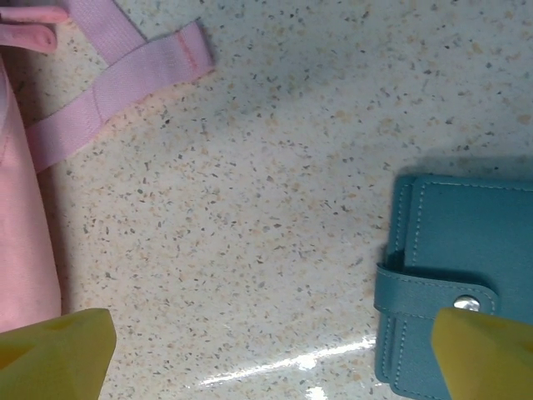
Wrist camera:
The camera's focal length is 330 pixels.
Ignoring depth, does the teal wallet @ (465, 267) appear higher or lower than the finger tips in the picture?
In the picture, the teal wallet @ (465, 267) appears higher than the finger tips.
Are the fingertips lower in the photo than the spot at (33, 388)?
No.
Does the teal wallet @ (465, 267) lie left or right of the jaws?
From what I can see, right.
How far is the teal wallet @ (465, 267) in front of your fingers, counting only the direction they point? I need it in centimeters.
Approximately 4.4 cm.
